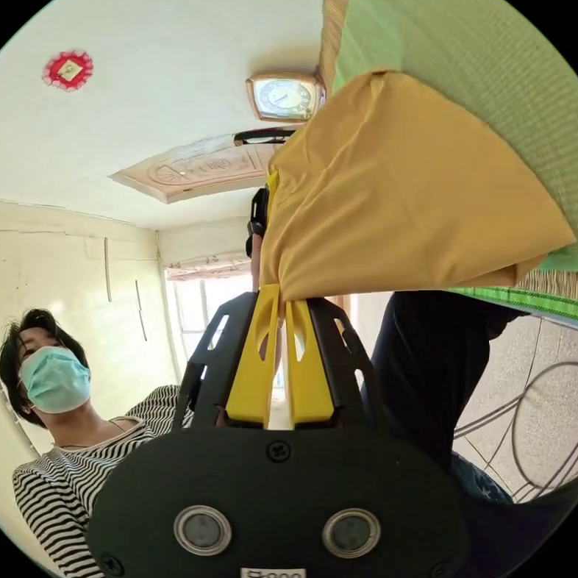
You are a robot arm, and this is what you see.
distance camera the spot at (117, 254)
Reply in plain English.
It's roughly 2.40 m from the lens.

How far is the spot at (304, 409) from where the picture was taken? Reply in plain English.
About 0.06 m.

The spot at (111, 248) — depth? Reply in plain English.
2.29 m from the camera.

What's the depth to the spot at (234, 205)? Reply in plain English.
2.81 m, roughly.

is the spot at (426, 368) further away than 0.57 m from cam
No.

camera to the spot at (440, 404) longer than camera to the spot at (237, 286)?
No.

